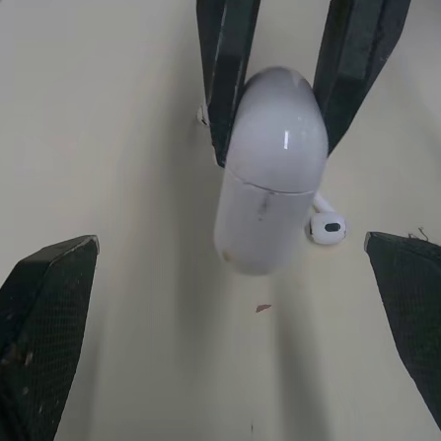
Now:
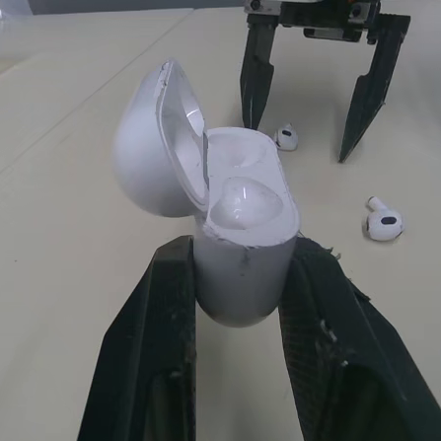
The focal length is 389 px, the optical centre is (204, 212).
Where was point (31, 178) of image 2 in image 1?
out of view
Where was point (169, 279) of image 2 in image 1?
on the gripper
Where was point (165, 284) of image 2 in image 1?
on the gripper
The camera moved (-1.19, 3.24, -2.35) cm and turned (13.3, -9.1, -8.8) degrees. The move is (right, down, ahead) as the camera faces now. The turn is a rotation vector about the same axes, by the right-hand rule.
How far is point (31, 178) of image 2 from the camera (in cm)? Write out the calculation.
Same point in image 1: out of view, so can't triangulate
Depth ~ 27.4 cm
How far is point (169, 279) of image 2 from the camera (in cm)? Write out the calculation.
Same point in image 1: it moves with the camera, so can't triangulate
Depth ~ 7.1 cm
